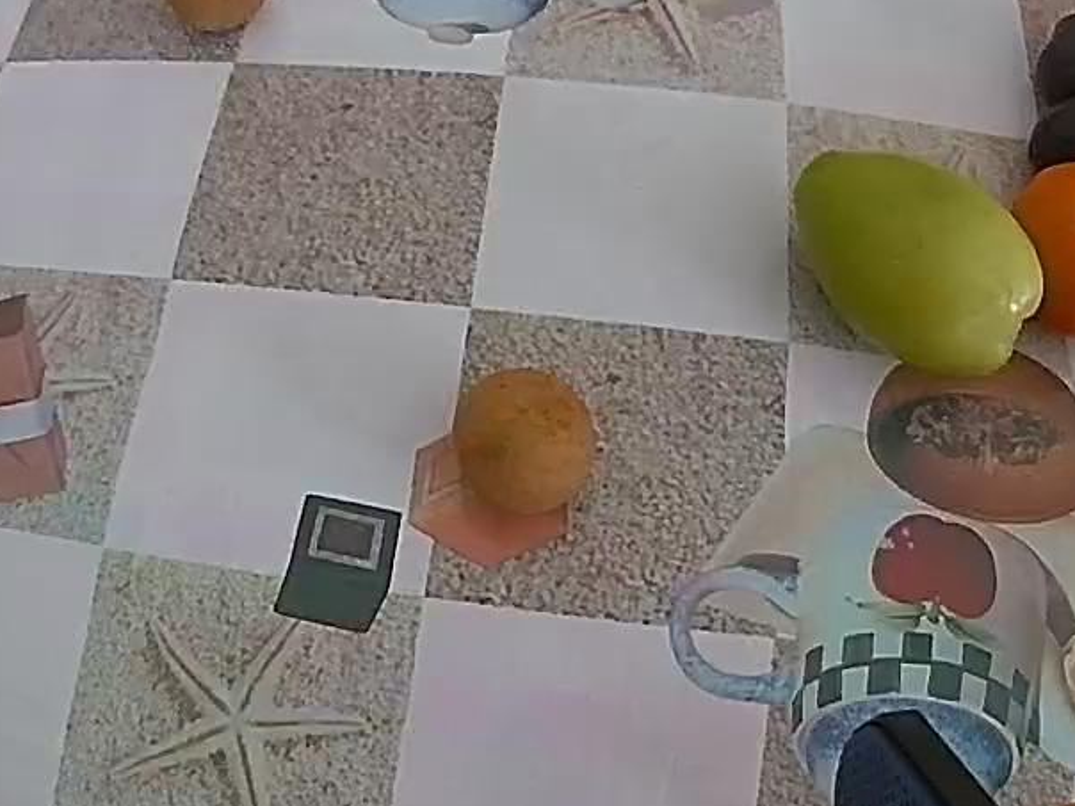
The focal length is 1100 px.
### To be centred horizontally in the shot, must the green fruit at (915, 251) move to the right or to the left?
left

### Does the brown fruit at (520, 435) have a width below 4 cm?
yes

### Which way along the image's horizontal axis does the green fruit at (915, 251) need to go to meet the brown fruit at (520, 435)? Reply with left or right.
left

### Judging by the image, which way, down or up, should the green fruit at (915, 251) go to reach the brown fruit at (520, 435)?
down

